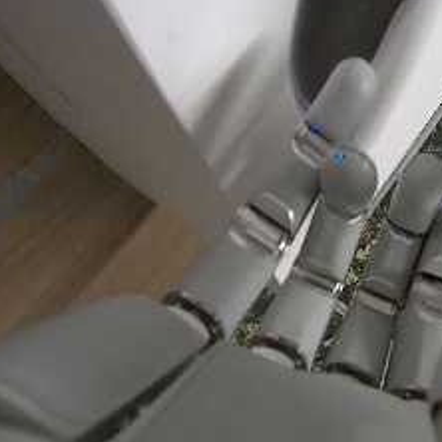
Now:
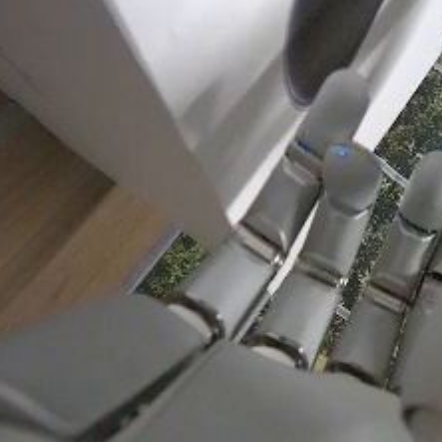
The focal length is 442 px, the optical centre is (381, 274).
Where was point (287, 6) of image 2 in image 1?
[291, 15]
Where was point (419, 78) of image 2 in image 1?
[439, 98]
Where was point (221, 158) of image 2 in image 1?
[232, 161]
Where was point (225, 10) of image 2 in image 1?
[226, 16]
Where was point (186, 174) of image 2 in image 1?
[201, 179]
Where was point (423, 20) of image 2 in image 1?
[437, 35]
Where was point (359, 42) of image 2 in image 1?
[372, 55]
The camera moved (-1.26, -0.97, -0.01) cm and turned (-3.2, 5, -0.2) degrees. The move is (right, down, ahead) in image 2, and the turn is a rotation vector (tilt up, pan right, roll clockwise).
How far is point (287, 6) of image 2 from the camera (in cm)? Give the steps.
Match in image 1: (291, 15)
Lens distortion: small, but non-square pixels can throw off triangulation
Depth ≈ 13.8 cm
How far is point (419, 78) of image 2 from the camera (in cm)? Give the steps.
Match in image 1: (439, 98)
Lens distortion: small, but non-square pixels can throw off triangulation
Depth ≈ 37.1 cm
